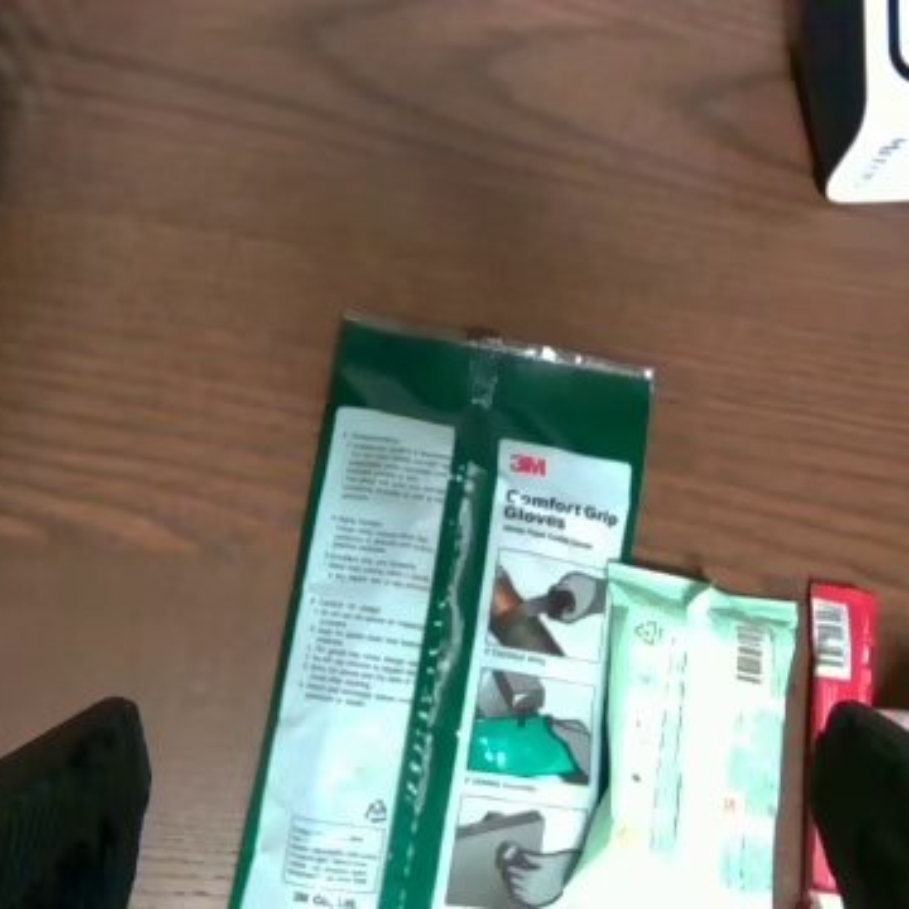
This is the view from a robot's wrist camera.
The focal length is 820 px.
<question>If the pale green packet at x=700, y=647 were slid straight up to the top edge of the photo, would it still be in the right half?
A) yes B) no</question>
<answer>A</answer>
<question>If horizontal pixel positions are counted from the image's right edge, is the pale green packet at x=700, y=647's value larger or smaller than the gripper's?
A) larger B) smaller</question>
<answer>B</answer>
